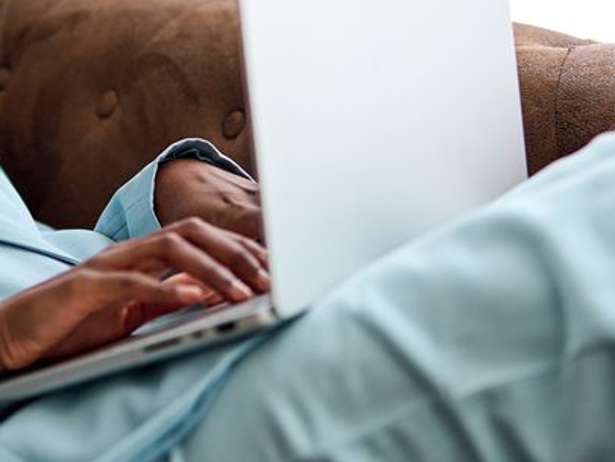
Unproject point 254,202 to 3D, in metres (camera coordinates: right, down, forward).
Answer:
(-0.05, -0.02, 1.32)

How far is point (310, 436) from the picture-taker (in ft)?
2.61

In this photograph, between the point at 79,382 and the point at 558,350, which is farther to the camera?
the point at 79,382

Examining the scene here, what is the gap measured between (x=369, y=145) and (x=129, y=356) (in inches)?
7.6

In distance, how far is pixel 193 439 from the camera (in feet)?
2.79

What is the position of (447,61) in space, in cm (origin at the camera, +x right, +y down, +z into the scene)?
(9, -11, 103)

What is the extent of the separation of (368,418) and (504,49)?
1.42ft

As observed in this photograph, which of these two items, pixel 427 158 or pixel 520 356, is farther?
pixel 427 158

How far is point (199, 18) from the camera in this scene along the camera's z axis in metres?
1.63

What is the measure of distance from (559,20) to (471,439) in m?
1.30

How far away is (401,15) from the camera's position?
97 centimetres

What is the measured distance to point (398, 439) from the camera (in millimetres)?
778

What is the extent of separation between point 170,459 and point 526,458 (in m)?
0.21

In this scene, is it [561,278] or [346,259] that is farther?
[346,259]

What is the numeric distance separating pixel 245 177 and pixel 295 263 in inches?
21.1

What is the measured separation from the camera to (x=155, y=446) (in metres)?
0.86

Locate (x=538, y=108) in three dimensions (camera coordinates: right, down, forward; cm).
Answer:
(20, -11, 137)

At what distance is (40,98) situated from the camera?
68.6 inches

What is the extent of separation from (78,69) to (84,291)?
79 centimetres

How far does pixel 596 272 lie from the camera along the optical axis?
74cm

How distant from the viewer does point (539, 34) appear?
1.52 m
